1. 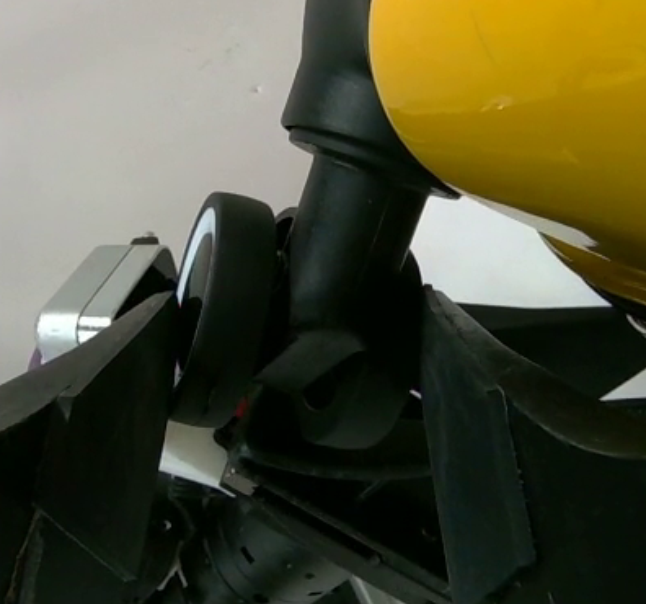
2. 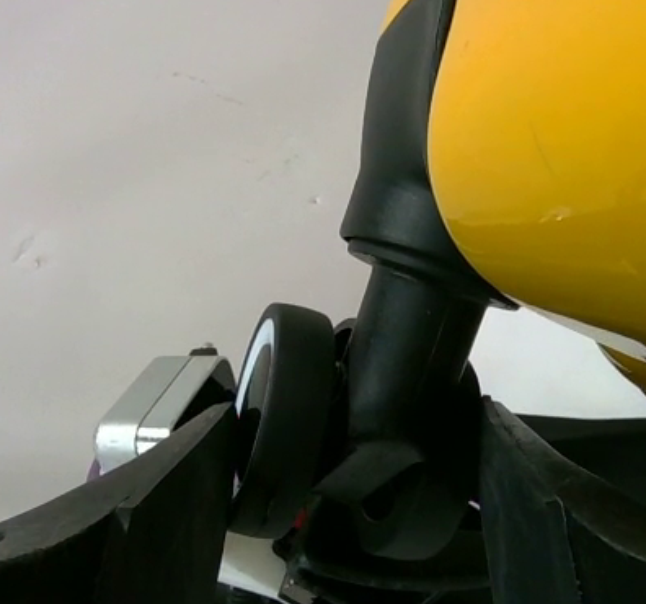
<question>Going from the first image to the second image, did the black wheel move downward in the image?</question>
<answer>Yes</answer>
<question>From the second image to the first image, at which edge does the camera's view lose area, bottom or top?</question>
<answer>Top</answer>
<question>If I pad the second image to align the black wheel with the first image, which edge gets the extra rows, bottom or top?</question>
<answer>Bottom</answer>
